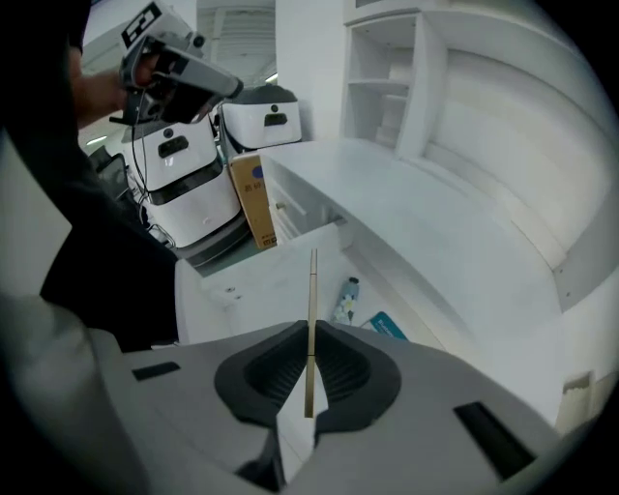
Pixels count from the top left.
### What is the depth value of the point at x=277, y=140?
Its depth is about 88.2 cm.

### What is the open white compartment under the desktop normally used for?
Storing small items

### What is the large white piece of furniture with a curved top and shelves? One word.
Desk

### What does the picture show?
A gripper holds a thin wooden stick over an open white desk drawer with a couple of small items in it, while a person holds a handheld device nearby and white robots stand behind.

